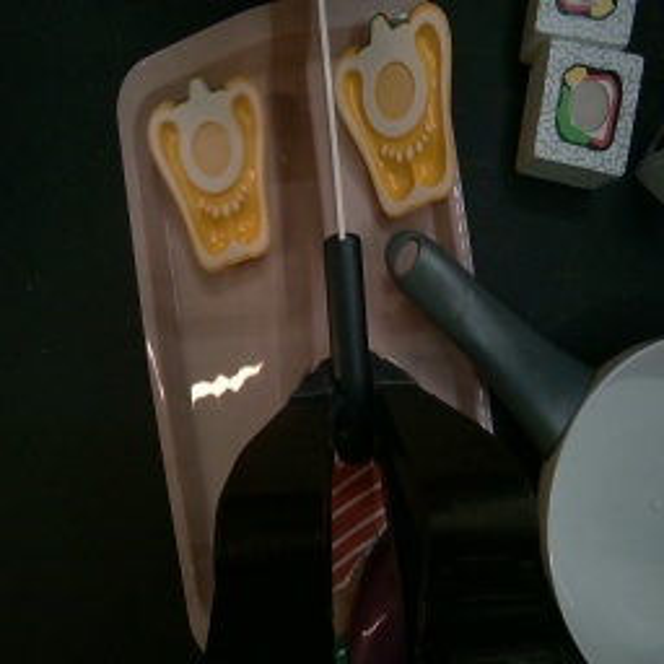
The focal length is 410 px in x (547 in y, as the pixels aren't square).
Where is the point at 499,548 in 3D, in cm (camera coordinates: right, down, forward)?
(2.9, 2.9, 7.2)

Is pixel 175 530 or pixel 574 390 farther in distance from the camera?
pixel 175 530

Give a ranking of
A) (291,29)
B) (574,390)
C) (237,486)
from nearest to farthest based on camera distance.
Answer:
1. (237,486)
2. (574,390)
3. (291,29)

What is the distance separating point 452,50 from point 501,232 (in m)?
0.067

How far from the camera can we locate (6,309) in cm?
19.8

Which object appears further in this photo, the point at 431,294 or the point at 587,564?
the point at 587,564

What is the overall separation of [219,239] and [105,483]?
0.351ft

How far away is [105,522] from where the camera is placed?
0.196 metres

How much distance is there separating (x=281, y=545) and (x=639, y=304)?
0.626 feet

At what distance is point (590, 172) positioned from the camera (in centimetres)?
16.7

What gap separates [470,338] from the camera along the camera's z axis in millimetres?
162

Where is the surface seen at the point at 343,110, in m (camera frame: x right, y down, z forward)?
(0.004, -0.071, 0.174)

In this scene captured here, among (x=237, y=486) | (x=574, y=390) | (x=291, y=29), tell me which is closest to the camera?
(x=237, y=486)

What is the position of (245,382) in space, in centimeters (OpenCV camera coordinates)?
(-4.2, 1.9, 19.2)

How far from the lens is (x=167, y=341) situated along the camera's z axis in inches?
7.44

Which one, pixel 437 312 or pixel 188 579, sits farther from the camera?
pixel 188 579

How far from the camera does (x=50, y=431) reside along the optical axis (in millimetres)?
197

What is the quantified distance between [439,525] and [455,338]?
3.91 inches

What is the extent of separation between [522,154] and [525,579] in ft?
0.484

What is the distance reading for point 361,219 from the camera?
0.188 meters

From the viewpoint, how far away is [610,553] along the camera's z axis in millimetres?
184

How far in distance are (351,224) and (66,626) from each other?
20.2cm

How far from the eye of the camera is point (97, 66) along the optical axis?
7.68 inches
